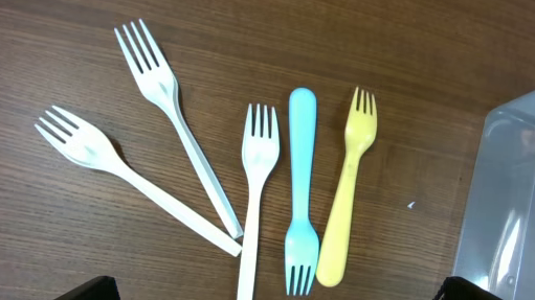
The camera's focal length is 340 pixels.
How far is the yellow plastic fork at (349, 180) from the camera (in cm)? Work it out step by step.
Actual span ≈ 15.8 cm
Endpoints: (328, 286), (368, 93)
Apparent span = √((368 - 328)² + (286 - 93)²) = 197 px
Depth = focal length · actual span / apparent span = 340 · 15.8 / 197 = 27.3 cm
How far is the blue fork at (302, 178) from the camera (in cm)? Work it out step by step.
Actual span ≈ 15.7 cm
Endpoints: (302, 88), (302, 295)
Apparent span = 295 - 88 = 207 px
Depth = focal length · actual span / apparent span = 340 · 15.7 / 207 = 25.8 cm
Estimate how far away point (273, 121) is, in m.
0.263
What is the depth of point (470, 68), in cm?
30.8
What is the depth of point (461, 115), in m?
0.299
